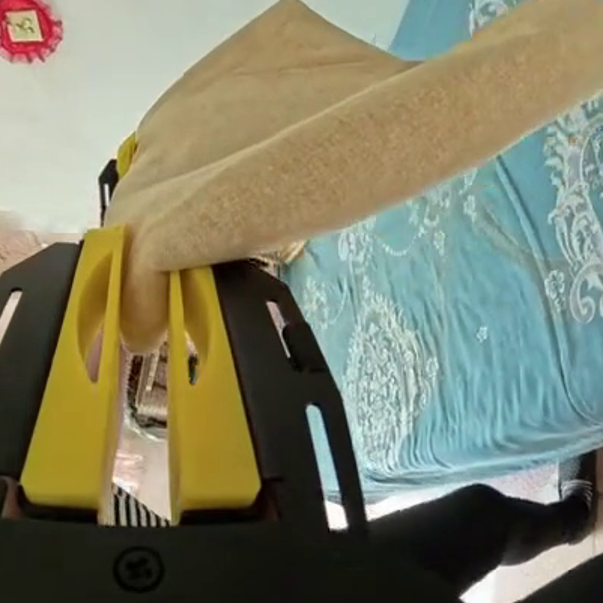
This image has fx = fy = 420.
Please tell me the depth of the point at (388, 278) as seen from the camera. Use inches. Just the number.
43.2
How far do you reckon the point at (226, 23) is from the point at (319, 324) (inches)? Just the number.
38.8
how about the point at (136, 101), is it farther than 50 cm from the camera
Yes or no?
Yes.
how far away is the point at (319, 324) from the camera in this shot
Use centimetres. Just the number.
147.1
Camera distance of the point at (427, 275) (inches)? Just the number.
36.8
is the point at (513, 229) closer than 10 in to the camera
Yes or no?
No.
